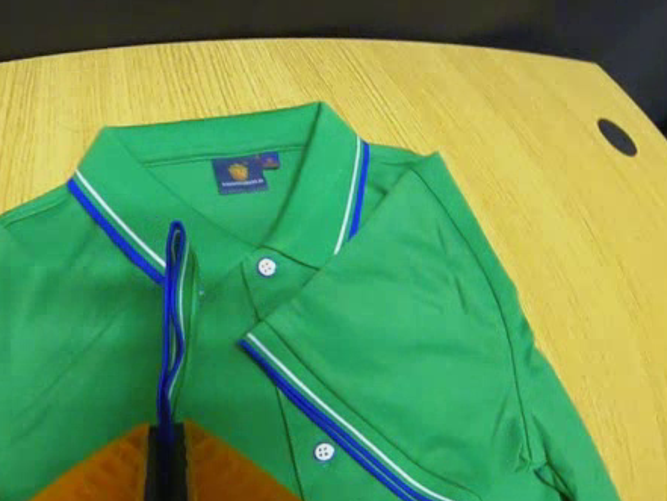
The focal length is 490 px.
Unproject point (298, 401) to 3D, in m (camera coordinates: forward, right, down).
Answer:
(0.212, -0.013, 0.078)

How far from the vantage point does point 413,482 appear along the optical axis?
208 millimetres

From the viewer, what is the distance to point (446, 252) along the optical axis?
0.285 meters

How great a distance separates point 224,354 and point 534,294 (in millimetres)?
202

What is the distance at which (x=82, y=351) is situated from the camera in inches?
7.60

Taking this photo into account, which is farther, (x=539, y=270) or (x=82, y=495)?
(x=539, y=270)

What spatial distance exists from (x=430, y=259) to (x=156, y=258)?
152 millimetres

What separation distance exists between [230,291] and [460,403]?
13.8 cm

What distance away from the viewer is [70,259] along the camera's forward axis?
214mm

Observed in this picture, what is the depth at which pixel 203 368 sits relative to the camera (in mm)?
208

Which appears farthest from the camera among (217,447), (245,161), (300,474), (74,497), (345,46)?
(345,46)

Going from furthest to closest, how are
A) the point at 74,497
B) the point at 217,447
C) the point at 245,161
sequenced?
1. the point at 245,161
2. the point at 217,447
3. the point at 74,497

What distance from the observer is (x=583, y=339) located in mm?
292

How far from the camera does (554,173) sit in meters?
0.375

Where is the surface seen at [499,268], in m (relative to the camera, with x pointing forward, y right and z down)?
(0.295, 0.107, 0.013)

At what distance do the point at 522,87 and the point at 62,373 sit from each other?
47.9 cm

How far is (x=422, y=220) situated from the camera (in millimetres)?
289

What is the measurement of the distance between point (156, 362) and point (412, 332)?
0.130 m

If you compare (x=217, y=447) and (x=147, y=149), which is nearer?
(x=217, y=447)

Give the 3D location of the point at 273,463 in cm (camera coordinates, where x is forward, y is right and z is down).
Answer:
(19.5, -2.1, 10.7)

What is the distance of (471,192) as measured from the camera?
0.329 m

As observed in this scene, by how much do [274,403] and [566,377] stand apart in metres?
0.188
